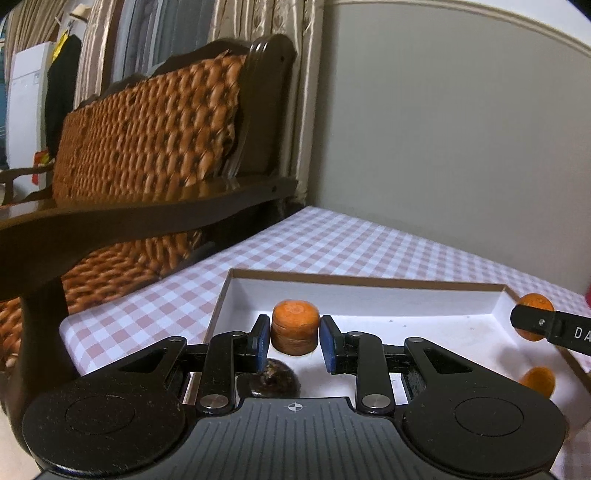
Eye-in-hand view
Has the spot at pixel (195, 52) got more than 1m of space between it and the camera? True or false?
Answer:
false
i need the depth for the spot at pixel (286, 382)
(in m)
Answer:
0.16m
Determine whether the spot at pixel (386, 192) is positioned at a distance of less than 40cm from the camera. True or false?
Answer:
false
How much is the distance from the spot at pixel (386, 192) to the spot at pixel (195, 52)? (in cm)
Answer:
63cm
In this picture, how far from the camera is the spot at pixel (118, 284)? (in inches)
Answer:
20in
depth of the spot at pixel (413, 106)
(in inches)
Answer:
19in
